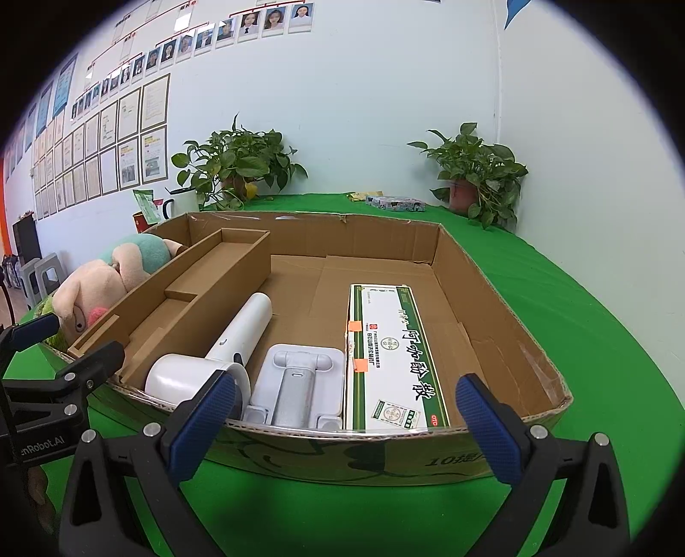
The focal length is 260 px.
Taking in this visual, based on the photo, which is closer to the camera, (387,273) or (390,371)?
(390,371)

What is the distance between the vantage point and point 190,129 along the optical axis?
3.188 feet

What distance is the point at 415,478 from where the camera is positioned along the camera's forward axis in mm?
121

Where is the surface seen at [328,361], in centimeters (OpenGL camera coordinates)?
(-1.2, -5.0, -19.3)

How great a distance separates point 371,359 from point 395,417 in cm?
4.7

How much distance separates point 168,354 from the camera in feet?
0.46

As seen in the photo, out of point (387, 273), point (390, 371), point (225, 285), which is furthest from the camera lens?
point (387, 273)

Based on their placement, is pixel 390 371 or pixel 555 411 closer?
pixel 555 411

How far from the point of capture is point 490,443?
0.229ft

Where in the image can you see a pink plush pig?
(92,291)

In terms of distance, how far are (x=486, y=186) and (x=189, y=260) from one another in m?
0.90

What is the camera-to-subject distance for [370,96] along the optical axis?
0.88m

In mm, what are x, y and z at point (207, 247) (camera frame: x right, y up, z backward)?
(-177, 61, -304)

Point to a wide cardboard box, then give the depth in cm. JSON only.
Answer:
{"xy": [505, 309], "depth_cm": 18.4}

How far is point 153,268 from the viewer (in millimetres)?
219

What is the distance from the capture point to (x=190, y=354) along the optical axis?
0.17 metres

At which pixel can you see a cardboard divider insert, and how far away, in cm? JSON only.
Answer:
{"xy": [184, 295], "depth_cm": 22.7}

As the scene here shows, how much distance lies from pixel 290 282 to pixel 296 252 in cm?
9.6

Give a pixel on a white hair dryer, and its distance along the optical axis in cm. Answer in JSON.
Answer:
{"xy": [226, 351], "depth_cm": 16.7}

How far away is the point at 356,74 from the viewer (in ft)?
2.73

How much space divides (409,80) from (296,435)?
1.25m
